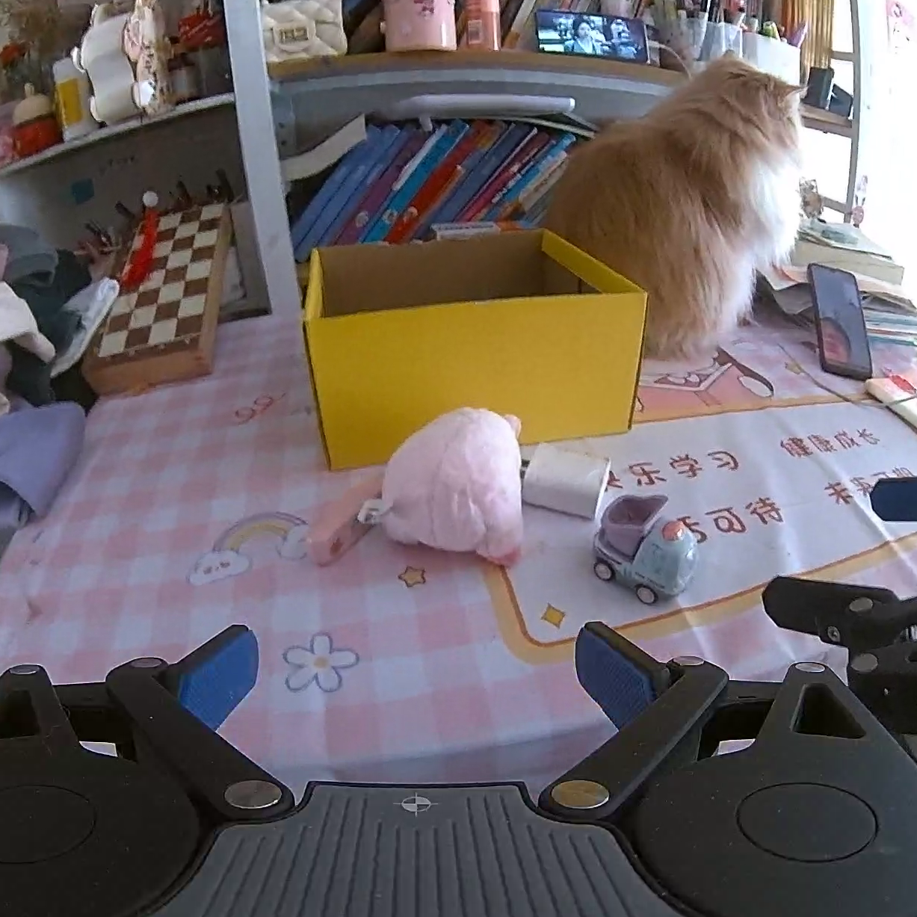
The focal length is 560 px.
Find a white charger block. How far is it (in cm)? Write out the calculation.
Location: (566, 477)
Edge pixels: (558, 511), (575, 450)
Span in the image = sqrt((575 - 558)^2 + (511 - 450)^2) = 63 px
True span ≈ 4.2 cm
Distance = focal length * true span / span in the image = 560 * 4.2 / 63 = 37.3 cm
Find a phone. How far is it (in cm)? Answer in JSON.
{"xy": [839, 320], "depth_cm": 50.6}
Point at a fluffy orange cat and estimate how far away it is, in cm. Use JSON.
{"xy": [687, 205], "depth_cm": 45.0}
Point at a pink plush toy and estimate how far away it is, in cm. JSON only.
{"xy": [454, 488], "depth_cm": 28.4}
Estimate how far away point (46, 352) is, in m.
0.453
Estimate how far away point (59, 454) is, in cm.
40.1
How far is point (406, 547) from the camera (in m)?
0.338
